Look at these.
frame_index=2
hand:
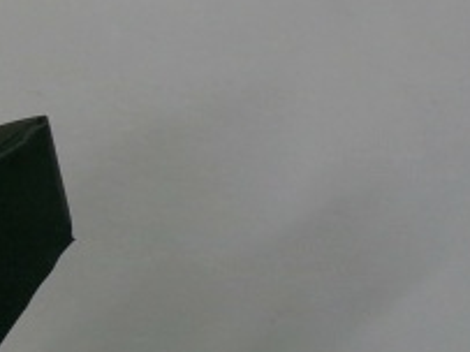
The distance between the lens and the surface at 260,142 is 207 mm.
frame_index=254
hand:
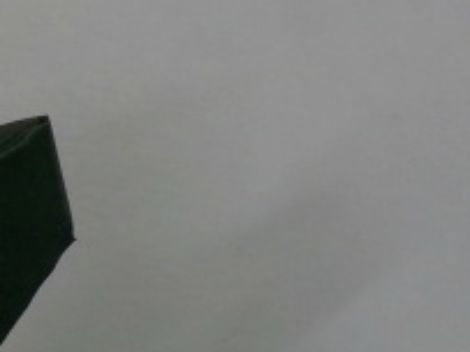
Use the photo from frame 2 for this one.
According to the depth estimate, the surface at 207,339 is 165 mm from the camera.
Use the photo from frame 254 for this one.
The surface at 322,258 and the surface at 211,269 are 40 mm apart.
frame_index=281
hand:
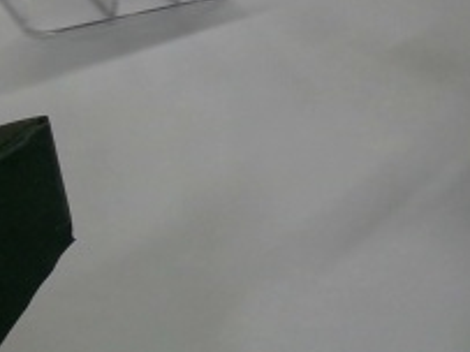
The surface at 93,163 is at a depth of 218 mm.
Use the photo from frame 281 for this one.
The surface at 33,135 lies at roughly 84 mm from the camera.
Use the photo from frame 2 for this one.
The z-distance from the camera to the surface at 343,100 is 219 mm.
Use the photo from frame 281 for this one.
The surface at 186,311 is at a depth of 189 mm.
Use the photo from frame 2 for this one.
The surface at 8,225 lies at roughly 77 mm from the camera.
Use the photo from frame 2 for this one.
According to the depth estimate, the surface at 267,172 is 199 mm from the camera.
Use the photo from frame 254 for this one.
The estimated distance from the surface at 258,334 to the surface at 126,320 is 42 mm.
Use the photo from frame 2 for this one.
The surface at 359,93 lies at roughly 222 mm from the camera.
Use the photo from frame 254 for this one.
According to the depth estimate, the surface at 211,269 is 175 mm from the camera.
